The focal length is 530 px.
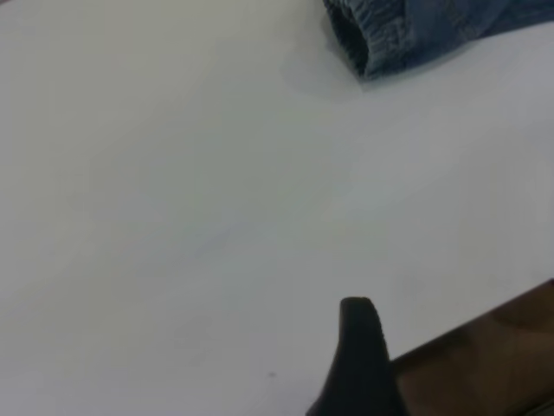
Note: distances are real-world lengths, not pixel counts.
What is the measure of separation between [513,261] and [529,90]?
19.6 centimetres

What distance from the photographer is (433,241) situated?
0.551m

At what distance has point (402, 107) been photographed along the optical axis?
0.595 meters

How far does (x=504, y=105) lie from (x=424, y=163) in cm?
11.2

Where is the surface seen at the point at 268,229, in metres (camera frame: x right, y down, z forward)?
(-0.016, 0.016, 0.567)

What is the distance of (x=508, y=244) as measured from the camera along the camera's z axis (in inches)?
21.45

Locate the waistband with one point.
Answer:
(381,35)

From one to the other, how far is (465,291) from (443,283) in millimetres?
22

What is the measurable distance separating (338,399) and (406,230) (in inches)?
19.16

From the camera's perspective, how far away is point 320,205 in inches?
22.43

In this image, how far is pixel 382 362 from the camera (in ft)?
0.321

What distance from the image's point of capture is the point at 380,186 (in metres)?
0.572

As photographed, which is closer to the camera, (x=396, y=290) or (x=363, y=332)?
(x=363, y=332)

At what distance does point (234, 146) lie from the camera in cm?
59.2

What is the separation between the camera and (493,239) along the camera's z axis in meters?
0.547

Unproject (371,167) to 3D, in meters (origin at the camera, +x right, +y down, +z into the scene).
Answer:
(0.096, -0.051, 0.578)
